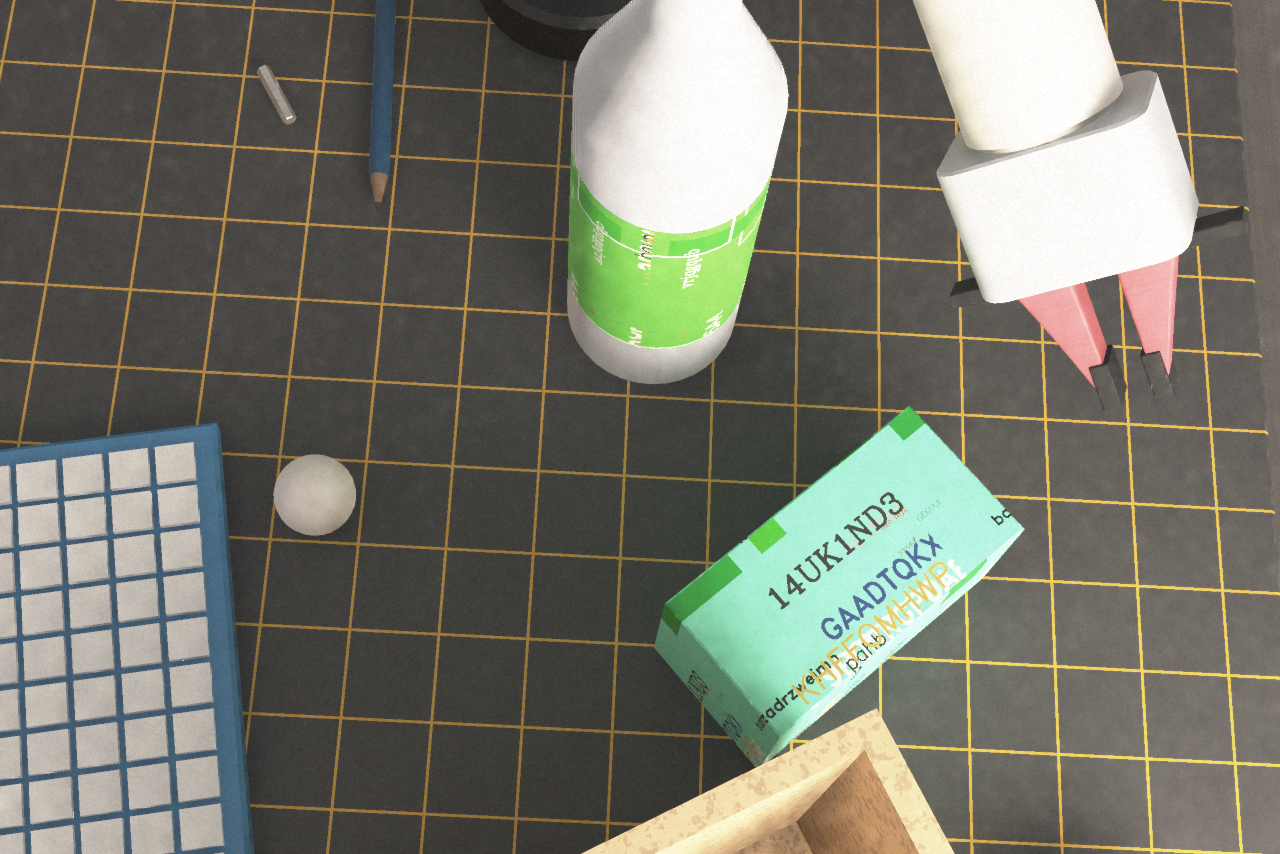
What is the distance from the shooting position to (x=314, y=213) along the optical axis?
816 millimetres

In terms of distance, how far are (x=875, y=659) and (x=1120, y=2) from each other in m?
0.374

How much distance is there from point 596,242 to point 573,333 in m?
0.117

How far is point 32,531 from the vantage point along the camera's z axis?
2.431ft

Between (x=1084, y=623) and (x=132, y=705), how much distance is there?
1.299 feet

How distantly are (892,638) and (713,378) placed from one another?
0.542 feet

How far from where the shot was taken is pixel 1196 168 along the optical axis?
33.31 inches

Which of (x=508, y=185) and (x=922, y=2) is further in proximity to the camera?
(x=508, y=185)

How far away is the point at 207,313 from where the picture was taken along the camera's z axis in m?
0.796

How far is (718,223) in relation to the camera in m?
0.655

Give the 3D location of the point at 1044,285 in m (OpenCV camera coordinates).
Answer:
(0.149, -0.052, 0.662)

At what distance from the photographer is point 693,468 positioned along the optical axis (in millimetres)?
783

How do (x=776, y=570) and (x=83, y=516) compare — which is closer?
(x=776, y=570)

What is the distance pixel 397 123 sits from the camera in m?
0.833

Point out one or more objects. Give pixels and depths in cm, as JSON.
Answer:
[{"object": "box", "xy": [833, 585], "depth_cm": 69.0}]

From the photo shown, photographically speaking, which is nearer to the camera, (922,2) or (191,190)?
(922,2)

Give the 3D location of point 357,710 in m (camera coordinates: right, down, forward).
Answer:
(-0.116, 0.116, 0.739)

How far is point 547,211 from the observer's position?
82.2cm
